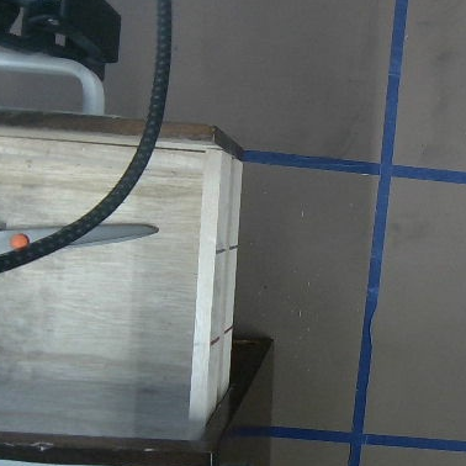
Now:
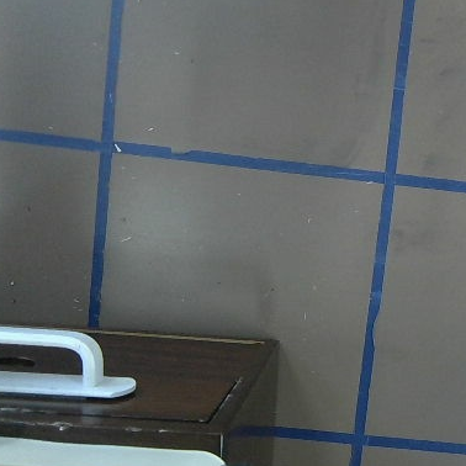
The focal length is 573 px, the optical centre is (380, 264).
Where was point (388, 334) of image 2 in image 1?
[386, 331]
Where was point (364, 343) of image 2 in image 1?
[361, 340]
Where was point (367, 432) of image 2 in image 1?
[366, 430]
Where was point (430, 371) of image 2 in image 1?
[430, 368]
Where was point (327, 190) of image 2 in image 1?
[320, 183]
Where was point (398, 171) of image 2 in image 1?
[395, 162]
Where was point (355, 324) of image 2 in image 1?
[352, 321]
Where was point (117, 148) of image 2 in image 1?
hidden
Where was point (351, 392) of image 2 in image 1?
[349, 391]
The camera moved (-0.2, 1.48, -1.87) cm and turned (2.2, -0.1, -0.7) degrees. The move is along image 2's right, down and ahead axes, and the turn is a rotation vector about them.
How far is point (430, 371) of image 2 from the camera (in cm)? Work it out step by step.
Same point in image 1: (430, 368)
Lens distortion: small
Without the rotation = (430, 368) rotated by (-2.2, 0.1, 0.7) degrees = (430, 392)
Disparity in y = 392 - 371 = 21 px
Pixels from centre = 392 - 264 = 128 px
Depth = (focal length * move down - pixels from centre * move ahead) / disparity = (573 * 1.48 - 128 * (-1.87)) / 21 = (848.04 - (-239.36)) / 21 = 1087.4 / 21 = 51.8 cm
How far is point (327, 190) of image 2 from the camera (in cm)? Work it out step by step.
Same point in image 1: (320, 183)
Lens distortion: small
Without the rotation = (320, 183) rotated by (-2.2, 0.1, 0.7) degrees = (322, 205)
Disparity in y = 205 - 190 = 15 px
Pixels from centre = 205 - 264 = -59 px
Depth = (focal length * move down - pixels from centre * move ahead) / disparity = (573 * 1.48 - (-59) * (-1.87)) / 15 = (848.04 - 110.33) / 15 = 737.71 / 15 = 49.2 cm
